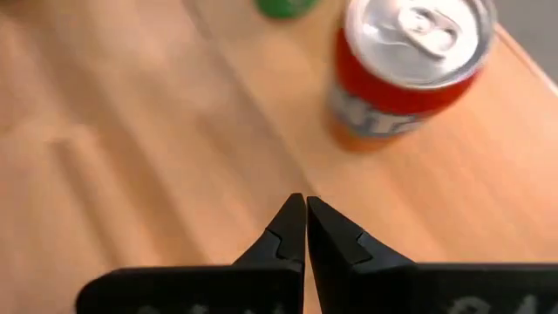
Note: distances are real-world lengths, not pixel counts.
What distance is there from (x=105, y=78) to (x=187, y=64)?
0.091 meters

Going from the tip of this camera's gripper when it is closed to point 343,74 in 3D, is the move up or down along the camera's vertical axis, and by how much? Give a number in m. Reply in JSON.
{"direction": "up", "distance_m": 0.055}

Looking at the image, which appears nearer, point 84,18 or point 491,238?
point 491,238

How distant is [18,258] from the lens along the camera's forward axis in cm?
27.9

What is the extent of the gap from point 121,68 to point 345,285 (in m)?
0.332

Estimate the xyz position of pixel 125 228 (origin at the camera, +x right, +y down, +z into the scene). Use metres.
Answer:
(-0.157, 0.071, 0.276)

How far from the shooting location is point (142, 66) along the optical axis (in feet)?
0.990

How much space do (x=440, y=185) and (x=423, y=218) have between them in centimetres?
2.9

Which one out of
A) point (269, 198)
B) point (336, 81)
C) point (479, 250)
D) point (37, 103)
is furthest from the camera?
point (37, 103)

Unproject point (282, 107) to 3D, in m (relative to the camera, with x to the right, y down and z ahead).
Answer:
(-0.001, -0.041, 0.236)

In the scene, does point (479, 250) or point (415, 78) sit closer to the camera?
point (415, 78)

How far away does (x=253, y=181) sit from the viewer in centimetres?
27.5

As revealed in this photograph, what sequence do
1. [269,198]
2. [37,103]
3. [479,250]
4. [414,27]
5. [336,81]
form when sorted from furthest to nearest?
[37,103]
[269,198]
[479,250]
[336,81]
[414,27]

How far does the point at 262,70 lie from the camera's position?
0.792 ft

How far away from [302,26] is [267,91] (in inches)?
2.56

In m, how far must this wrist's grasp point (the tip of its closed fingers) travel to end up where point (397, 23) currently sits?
0.078

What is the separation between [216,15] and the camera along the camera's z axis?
25.3 cm

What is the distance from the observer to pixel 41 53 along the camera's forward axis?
0.312m

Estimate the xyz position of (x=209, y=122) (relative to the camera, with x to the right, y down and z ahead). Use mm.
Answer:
(-76, -35, 287)

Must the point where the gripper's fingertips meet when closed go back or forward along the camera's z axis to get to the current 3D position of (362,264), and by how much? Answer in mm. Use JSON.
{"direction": "back", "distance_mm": 51}

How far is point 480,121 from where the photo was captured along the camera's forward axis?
22.1 cm

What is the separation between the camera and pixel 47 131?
298 millimetres

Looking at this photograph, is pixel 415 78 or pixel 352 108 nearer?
pixel 415 78

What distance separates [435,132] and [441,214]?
6.4 centimetres

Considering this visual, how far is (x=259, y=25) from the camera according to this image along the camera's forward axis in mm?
247

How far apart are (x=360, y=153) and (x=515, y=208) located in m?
0.122

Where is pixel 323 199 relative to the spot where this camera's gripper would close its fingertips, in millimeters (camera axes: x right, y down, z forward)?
(20, 15, 114)
